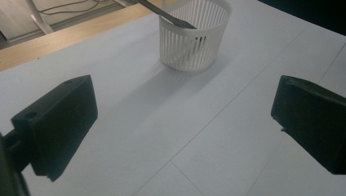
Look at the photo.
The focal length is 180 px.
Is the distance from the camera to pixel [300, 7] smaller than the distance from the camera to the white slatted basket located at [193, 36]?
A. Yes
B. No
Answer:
B
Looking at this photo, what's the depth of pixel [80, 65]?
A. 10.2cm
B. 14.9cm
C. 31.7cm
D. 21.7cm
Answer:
C
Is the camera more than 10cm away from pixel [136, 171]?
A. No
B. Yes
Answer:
B
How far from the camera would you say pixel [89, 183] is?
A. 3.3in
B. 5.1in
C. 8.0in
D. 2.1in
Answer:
C
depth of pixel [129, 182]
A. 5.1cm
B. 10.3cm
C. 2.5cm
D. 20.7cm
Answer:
D
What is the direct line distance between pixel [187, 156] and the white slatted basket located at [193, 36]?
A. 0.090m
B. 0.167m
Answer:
B
